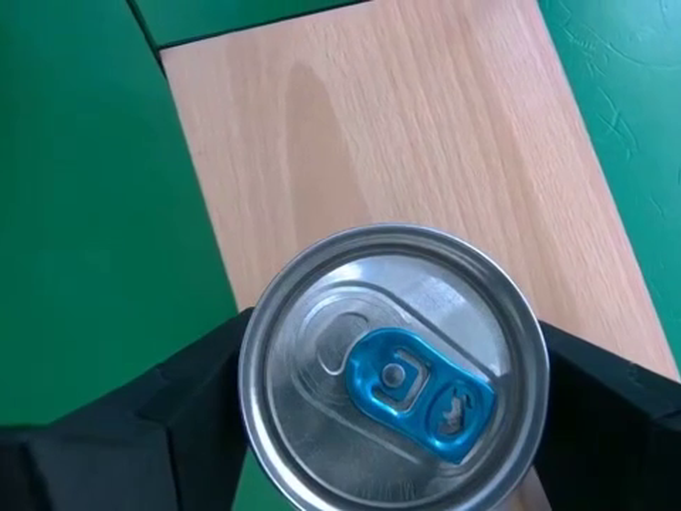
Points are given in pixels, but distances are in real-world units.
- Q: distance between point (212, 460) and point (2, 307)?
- ~23.3 cm
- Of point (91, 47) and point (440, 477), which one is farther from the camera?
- Point (91, 47)
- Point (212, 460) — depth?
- ~7.3 cm
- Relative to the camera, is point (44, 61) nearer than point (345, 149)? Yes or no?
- No
